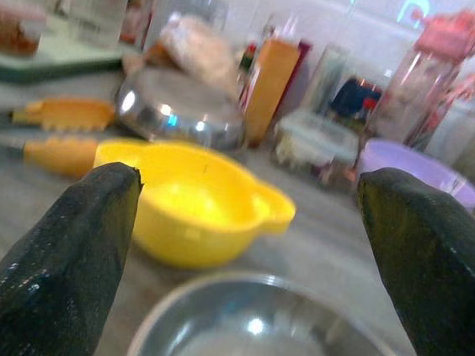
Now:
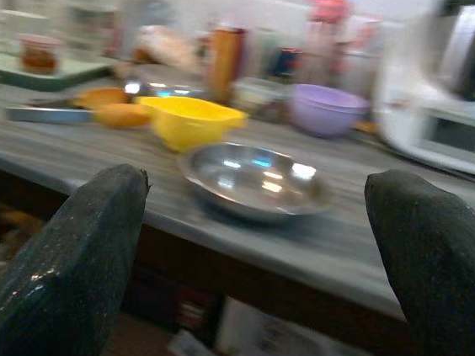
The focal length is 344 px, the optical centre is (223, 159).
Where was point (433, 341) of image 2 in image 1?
on the gripper
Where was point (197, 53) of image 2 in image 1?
[237, 65]
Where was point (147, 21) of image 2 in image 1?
[186, 9]
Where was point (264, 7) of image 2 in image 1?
[339, 20]
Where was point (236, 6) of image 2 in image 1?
[302, 11]
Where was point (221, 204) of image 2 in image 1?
out of view
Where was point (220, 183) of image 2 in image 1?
out of view
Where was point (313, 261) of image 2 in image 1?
out of view
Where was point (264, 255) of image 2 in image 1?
out of view
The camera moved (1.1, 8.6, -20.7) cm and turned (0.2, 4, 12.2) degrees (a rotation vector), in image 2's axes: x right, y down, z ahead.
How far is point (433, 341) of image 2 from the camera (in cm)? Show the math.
Match in image 1: it moves with the camera, so can't triangulate
Depth by eye ≈ 6.9 cm
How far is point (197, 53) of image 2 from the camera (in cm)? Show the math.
Match in image 1: (237, 65)
Lens distortion: small
Corrected for the turn = (237, 65) rotated by (-0.2, -4, -12.2) degrees = (193, 68)
Shift in y = 68 - 53 = 15 px
Pixels from centre = 68 - 159 = -91 px
Depth = (focal length * move down - pixels from centre * move ahead) / shift = (344 * 8.6 - (-91) * (-20.7)) / 15 = (2958.4 - 1883.7) / 15 = 1074.7 / 15 = 71.6 cm
